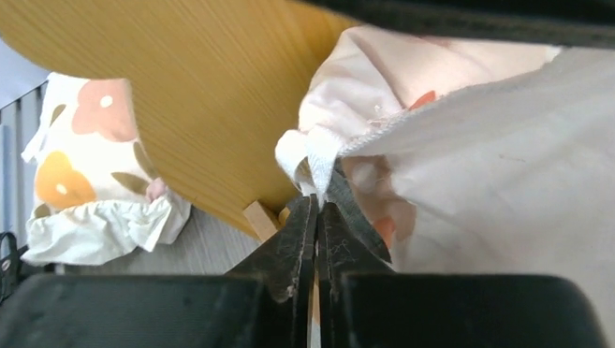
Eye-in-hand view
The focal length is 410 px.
the point at [103, 170] / the point at [39, 23] distance (inches): 9.1
the point at [120, 41] depth (inches): 4.7
the point at [103, 170] z-depth (inches): 12.4
